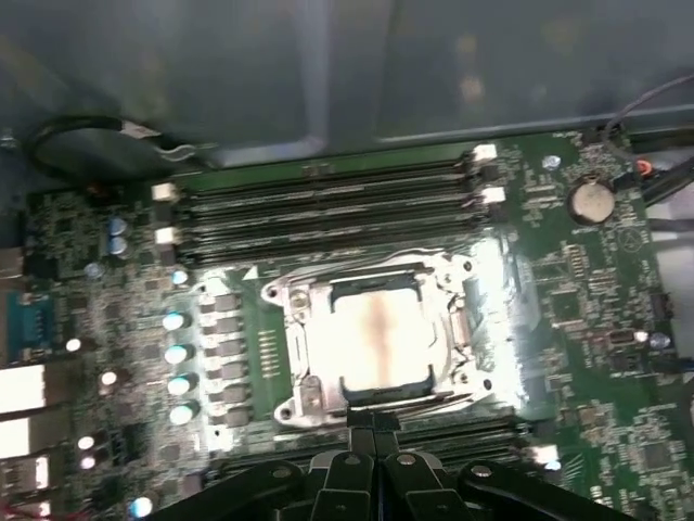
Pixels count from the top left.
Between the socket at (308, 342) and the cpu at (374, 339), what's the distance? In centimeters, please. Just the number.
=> 3.1
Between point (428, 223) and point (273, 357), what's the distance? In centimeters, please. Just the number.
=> 9.9
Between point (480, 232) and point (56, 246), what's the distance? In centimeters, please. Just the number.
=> 20.7
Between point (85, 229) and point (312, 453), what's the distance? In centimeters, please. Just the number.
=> 15.3
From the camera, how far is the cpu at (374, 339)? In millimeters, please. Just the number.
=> 196
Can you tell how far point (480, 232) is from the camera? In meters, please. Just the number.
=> 0.212
